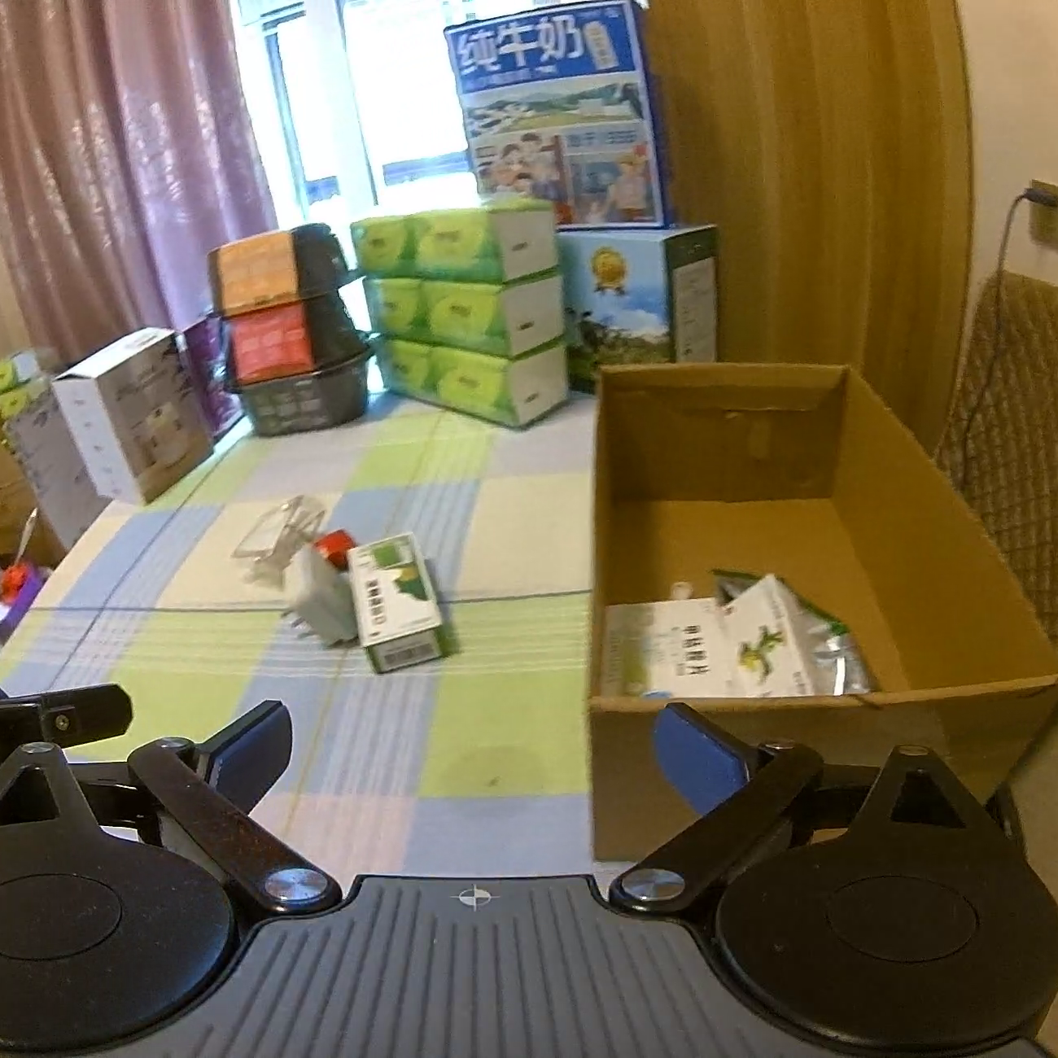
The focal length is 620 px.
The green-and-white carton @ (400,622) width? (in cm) 5.7 cm
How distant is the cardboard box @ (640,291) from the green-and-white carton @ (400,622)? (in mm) 430 mm
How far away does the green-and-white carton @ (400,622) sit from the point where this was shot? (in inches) 16.4 in
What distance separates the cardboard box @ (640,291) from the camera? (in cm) 58.3 cm
